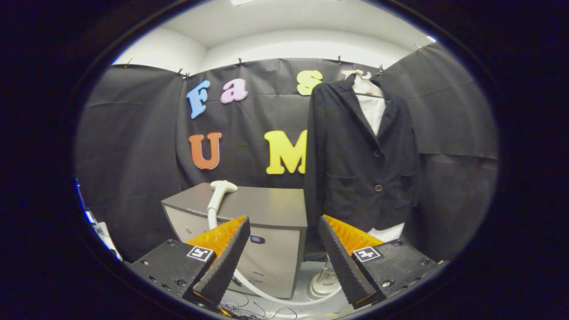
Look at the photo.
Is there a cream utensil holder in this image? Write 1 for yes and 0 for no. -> 0
Tell me the distance from the camera to the surface at (x=234, y=148). Give it in m. -> 0.976 meters
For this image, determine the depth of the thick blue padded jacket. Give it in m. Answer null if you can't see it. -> null
The surface at (x=195, y=232) is how far from the surface at (x=287, y=254), in m? -> 0.324 meters
Find the distance between the grey cabinet and the camera. Give it in m. Answer null if you can't see it. -> 0.428 meters
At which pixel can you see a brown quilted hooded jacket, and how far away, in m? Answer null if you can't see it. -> null
